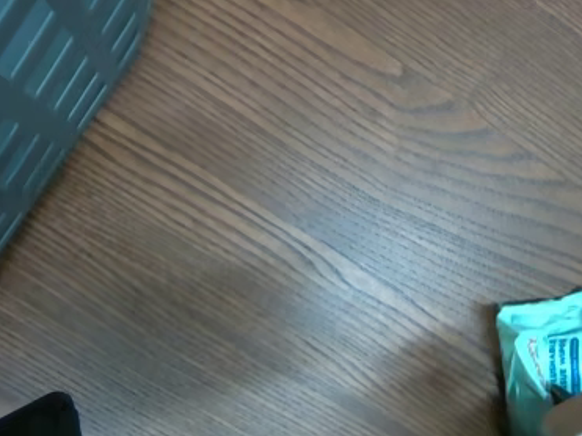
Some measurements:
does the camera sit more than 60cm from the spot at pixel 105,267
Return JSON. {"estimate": false}
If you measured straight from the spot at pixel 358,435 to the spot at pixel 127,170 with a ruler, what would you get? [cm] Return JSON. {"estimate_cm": 20.8}
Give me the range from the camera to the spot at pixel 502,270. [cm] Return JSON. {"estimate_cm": 31.5}
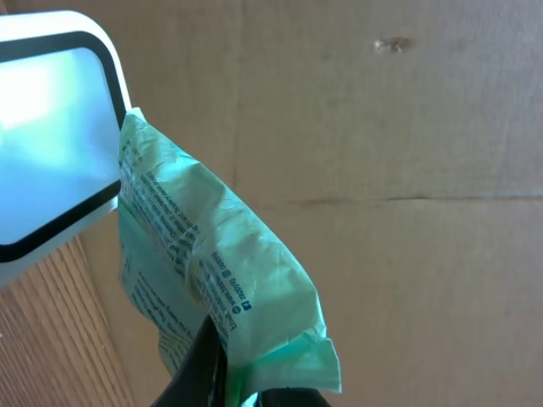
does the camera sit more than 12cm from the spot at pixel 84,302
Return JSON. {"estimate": true}
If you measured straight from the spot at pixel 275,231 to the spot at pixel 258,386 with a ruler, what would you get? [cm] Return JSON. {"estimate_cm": 20.1}
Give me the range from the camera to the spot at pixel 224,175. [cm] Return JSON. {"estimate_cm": 24.7}
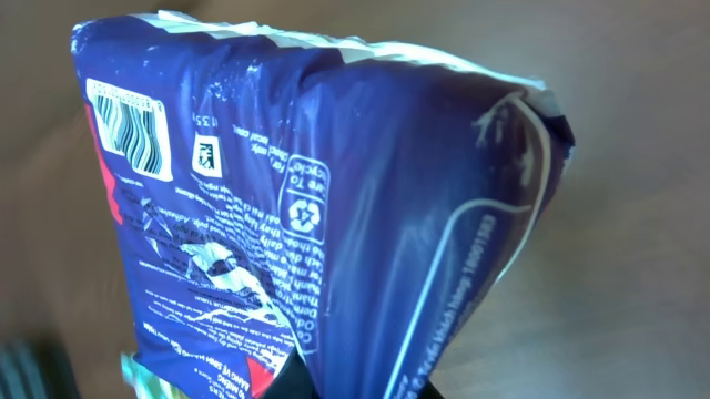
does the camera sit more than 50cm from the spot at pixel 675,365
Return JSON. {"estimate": false}
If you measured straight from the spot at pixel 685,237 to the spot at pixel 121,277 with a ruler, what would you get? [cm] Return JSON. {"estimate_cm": 62.8}
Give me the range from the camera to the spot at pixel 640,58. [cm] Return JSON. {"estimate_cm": 24.4}
